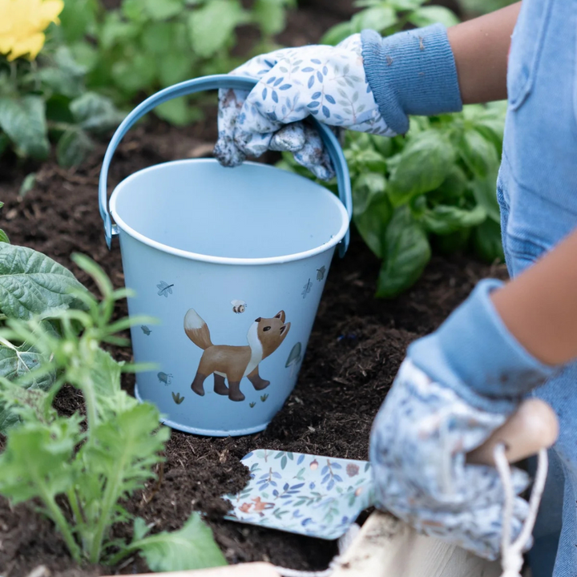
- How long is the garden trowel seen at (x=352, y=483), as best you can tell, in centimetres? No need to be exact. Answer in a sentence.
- Based on the photo, the length of the garden trowel seen at (x=352, y=483) is estimated at 21 centimetres.
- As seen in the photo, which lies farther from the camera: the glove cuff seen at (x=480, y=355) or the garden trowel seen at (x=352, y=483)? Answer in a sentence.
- Comparing the glove cuff seen at (x=480, y=355) with the garden trowel seen at (x=352, y=483), the object at greater depth is the garden trowel.
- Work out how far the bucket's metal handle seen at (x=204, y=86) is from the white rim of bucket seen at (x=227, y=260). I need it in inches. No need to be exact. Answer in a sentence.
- Taking depth into account, the bucket's metal handle seen at (x=204, y=86) and the white rim of bucket seen at (x=227, y=260) are 6 inches apart.
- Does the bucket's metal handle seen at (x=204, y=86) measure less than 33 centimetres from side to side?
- Yes
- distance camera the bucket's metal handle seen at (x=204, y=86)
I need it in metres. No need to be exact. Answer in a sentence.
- From where the picture was taken, the bucket's metal handle seen at (x=204, y=86) is about 0.74 metres away.
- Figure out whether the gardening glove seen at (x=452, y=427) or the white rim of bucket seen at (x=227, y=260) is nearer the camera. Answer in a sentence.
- For the white rim of bucket seen at (x=227, y=260) versus the gardening glove seen at (x=452, y=427), closer to the camera is the gardening glove.
